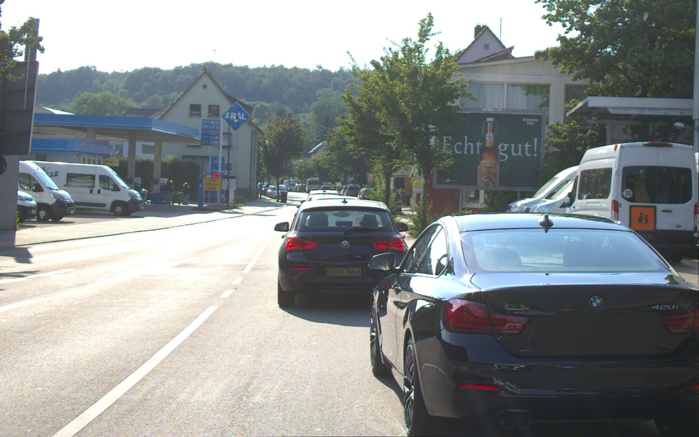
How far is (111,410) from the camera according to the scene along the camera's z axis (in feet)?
28.6

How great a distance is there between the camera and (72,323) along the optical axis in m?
14.2

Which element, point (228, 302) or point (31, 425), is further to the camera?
point (228, 302)

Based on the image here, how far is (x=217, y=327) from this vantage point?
45.8 feet

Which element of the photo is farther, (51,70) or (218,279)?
(51,70)

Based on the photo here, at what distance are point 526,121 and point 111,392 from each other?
3508 centimetres

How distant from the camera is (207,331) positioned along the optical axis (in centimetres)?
1347

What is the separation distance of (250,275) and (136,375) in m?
12.6

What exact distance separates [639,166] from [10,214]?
19913 mm

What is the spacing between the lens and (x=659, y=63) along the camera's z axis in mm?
41164

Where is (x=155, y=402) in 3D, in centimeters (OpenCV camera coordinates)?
(-139, 135, 901)

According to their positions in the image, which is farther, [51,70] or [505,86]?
[505,86]

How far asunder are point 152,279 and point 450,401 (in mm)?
15390

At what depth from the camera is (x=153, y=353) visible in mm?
11617

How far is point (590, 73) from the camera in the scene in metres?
42.6

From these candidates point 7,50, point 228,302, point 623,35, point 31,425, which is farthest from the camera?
point 623,35

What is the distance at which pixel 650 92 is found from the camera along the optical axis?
44.1 metres

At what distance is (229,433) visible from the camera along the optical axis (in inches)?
315

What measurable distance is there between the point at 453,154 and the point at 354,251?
93.1 ft

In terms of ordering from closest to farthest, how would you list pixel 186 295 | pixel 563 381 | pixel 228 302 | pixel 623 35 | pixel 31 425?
pixel 563 381 → pixel 31 425 → pixel 228 302 → pixel 186 295 → pixel 623 35

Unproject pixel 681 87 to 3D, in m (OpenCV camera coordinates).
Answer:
(11.71, -4.39, 43.72)

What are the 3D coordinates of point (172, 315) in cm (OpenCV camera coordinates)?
(-213, 123, 1524)

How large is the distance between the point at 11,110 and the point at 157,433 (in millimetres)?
31837
